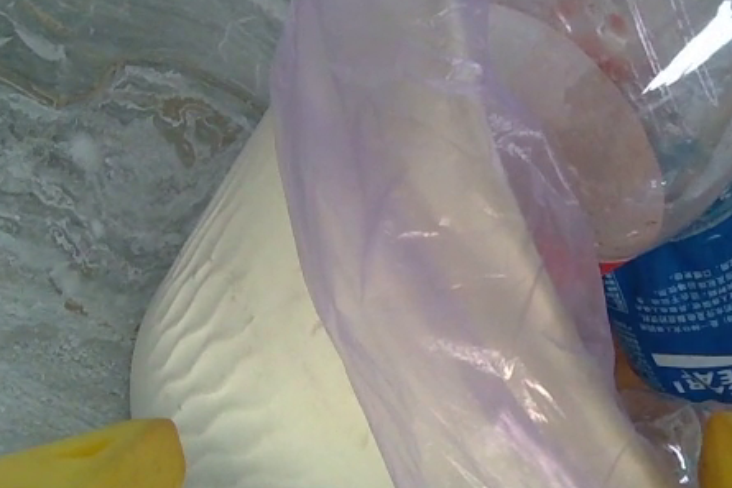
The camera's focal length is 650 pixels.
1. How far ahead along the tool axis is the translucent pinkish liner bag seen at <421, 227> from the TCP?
Roughly 1.0cm
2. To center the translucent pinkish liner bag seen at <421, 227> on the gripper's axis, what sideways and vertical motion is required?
0.2cm to the left, 3.1cm up
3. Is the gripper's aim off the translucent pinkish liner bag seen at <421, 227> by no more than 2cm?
No
